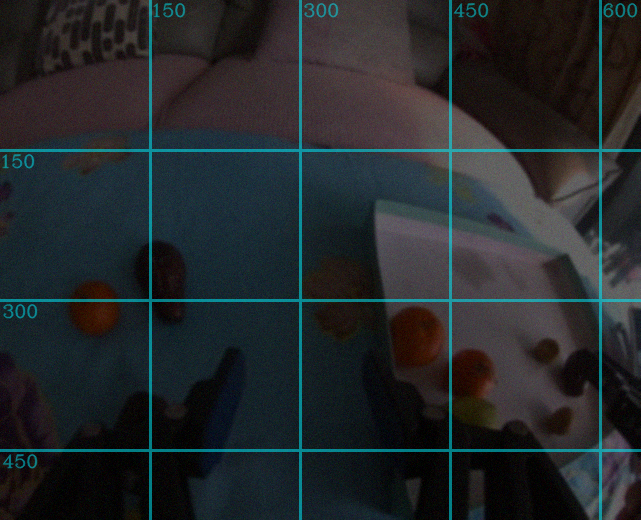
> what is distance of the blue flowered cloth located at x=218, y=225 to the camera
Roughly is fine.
~23 cm
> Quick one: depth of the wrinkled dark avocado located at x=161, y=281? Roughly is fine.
~16 cm
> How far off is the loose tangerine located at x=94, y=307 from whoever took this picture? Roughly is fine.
~14 cm
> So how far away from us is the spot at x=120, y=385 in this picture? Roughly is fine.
~13 cm
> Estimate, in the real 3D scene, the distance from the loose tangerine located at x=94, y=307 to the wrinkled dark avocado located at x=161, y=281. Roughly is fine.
~5 cm
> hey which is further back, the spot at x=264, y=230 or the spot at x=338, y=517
the spot at x=264, y=230
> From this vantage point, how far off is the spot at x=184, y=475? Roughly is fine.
~5 cm
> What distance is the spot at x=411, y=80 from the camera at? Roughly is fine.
~65 cm
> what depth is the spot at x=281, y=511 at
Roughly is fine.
~11 cm
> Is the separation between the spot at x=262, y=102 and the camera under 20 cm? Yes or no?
no
